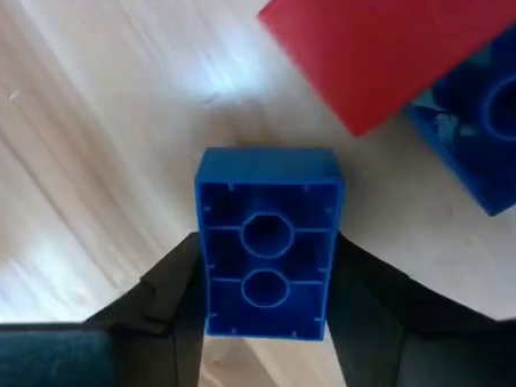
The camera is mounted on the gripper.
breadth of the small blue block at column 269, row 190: 0.031 m.
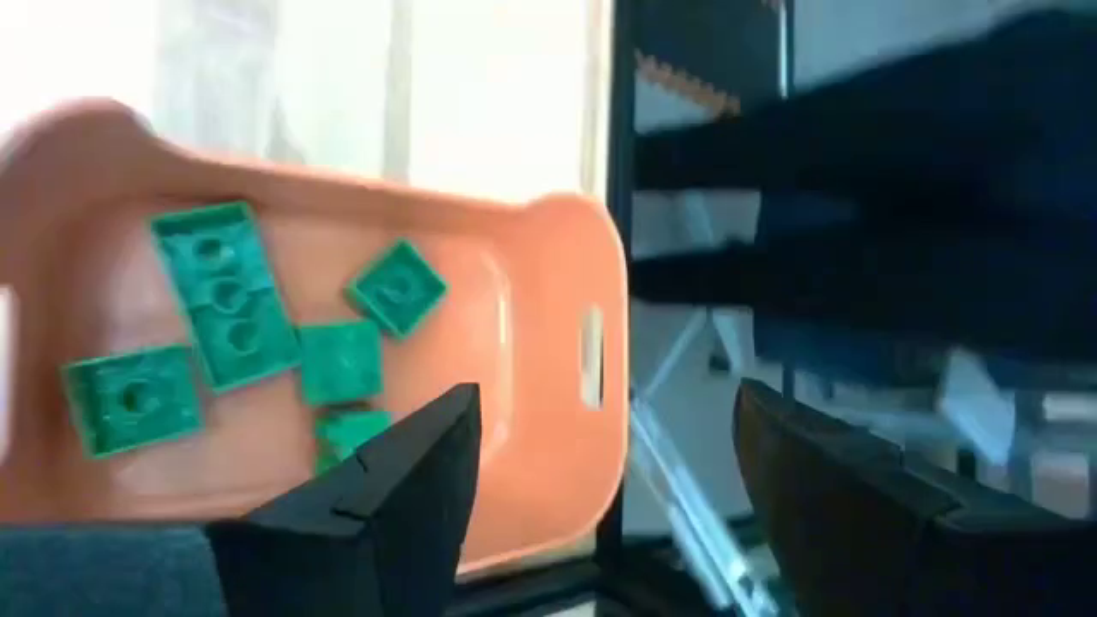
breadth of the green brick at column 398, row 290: 0.034 m.
